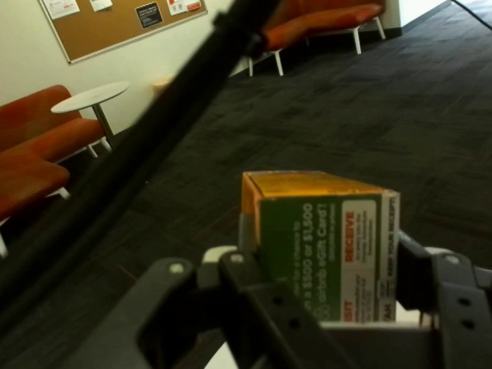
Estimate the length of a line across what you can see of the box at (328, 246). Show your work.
Actual size ~ 4.9 cm
Opposite edges: (258, 244), (397, 248)
Apparent size = sqrt((397 - 258)**2 + (248 - 244)**2) = 139 px
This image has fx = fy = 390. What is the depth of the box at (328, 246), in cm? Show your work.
Depth = focal length * actual size / apparent size = 390 * 4.9 / 139 = 13.7 cm
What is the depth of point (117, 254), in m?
2.389
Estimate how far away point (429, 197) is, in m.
2.005
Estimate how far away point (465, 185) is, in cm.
200.6
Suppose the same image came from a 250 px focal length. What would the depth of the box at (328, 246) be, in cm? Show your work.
Depth = focal length * actual size / apparent size = 250 * 4.9 / 139 = 8.8 cm
